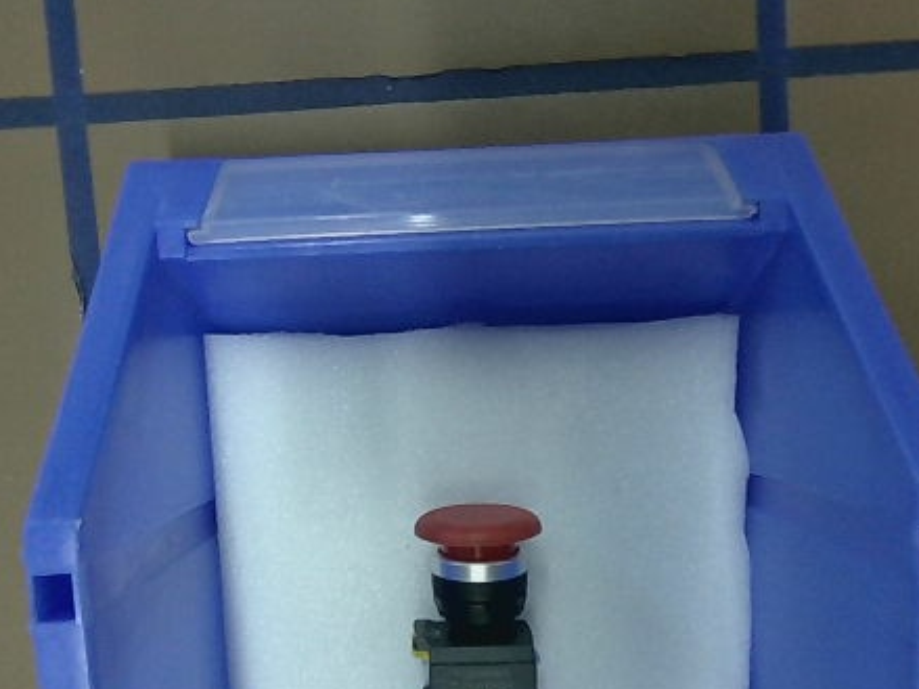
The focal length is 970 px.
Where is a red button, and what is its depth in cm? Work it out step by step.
Pixel: (476, 535)
Edges: (417, 534), (536, 534)
Size in the image = 536 − 417 = 119 px
Real size ≈ 3.5 cm
Distance from the camera = focal length × real size / size in the image = 970 × 3.5 / 119 = 28.5 cm
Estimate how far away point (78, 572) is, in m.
0.211
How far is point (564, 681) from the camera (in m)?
0.323
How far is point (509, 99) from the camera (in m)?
0.329
